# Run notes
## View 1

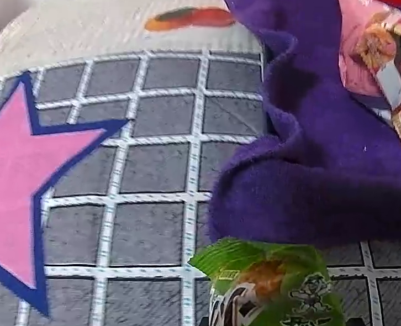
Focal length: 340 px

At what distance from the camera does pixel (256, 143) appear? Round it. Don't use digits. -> Fourteen centimetres.
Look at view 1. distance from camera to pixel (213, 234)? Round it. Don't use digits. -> Fourteen centimetres.
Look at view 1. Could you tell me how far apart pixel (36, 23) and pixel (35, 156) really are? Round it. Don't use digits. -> Twenty-two centimetres.
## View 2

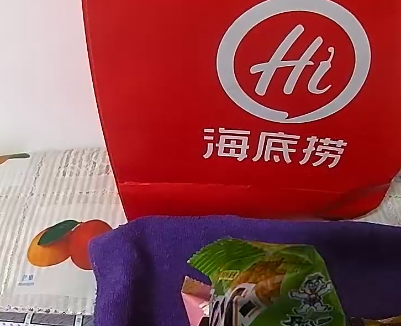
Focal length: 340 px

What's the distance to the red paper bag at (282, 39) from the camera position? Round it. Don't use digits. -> Seventeen centimetres.
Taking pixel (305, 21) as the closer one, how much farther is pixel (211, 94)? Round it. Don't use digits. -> Four centimetres.
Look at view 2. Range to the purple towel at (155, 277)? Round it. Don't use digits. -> Twenty-three centimetres.
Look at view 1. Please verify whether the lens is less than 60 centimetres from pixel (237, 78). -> Yes.
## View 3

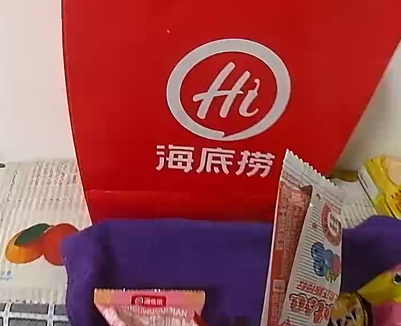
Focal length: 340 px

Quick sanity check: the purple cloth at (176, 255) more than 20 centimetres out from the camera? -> Yes.
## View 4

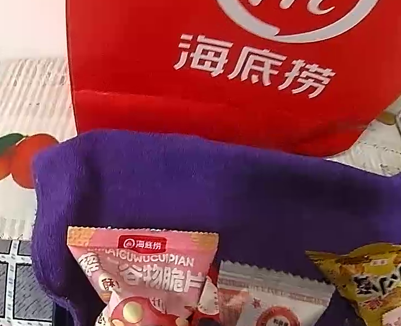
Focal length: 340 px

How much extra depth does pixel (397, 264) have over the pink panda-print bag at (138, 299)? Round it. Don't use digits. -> Three centimetres.
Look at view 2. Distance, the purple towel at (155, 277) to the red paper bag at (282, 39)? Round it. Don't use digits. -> Seventeen centimetres.
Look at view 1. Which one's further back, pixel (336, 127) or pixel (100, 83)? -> Pixel (100, 83).
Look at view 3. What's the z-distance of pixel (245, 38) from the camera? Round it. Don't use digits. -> Twenty centimetres.
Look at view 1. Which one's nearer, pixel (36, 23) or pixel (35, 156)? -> Pixel (35, 156).
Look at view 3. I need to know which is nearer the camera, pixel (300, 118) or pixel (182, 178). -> Pixel (300, 118).
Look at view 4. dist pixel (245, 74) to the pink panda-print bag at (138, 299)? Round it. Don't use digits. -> Fourteen centimetres.
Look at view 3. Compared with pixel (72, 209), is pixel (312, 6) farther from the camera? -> No.
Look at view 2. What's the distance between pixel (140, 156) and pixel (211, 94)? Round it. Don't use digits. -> Seven centimetres.
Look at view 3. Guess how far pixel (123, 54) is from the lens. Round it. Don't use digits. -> Twenty-one centimetres.
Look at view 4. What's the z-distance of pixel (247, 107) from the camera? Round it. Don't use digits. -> Twenty-three centimetres.
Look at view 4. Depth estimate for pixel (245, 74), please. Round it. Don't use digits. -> Twenty centimetres.
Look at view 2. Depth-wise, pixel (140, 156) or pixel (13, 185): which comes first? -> Pixel (140, 156).
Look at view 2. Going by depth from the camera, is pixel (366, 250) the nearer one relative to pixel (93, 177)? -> Yes.
